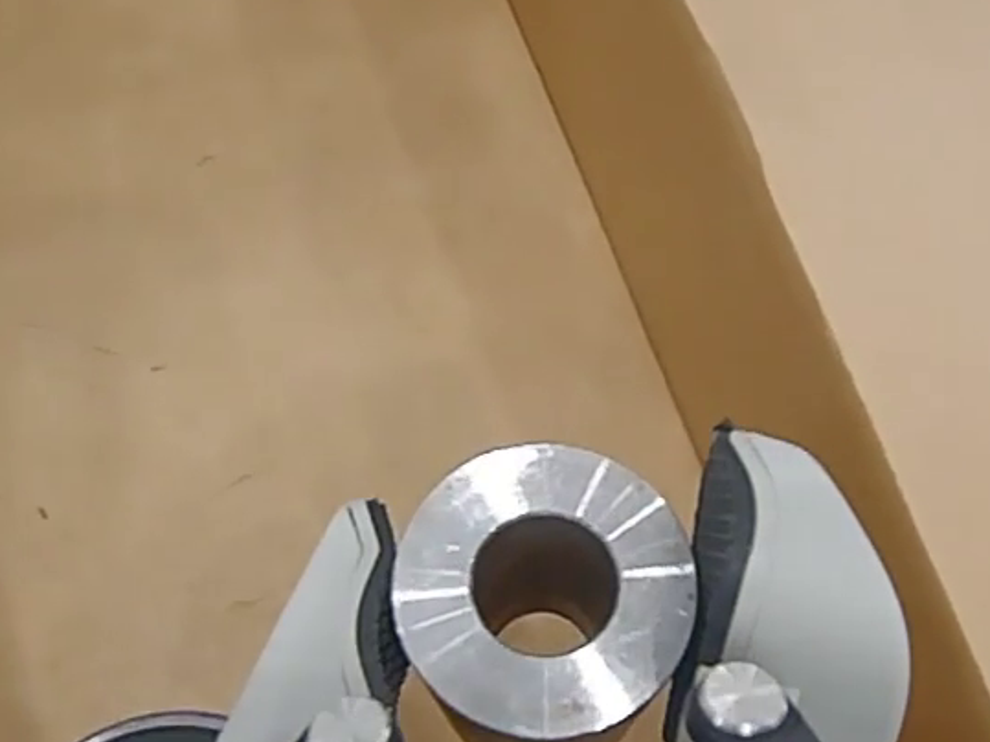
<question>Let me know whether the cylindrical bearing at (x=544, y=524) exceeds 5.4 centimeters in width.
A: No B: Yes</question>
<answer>A</answer>
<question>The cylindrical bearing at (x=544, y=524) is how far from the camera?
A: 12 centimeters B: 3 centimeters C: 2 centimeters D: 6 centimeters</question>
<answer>A</answer>
